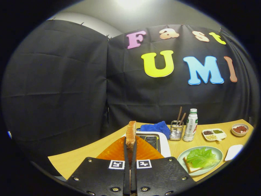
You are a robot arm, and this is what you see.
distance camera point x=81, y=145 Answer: roughly 27.1 in
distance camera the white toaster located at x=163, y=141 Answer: roughly 7.0 in
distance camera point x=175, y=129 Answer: roughly 17.1 in
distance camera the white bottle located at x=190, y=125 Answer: roughly 13.8 in
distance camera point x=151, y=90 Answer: roughly 32.1 in
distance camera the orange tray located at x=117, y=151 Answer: roughly 3.5 in
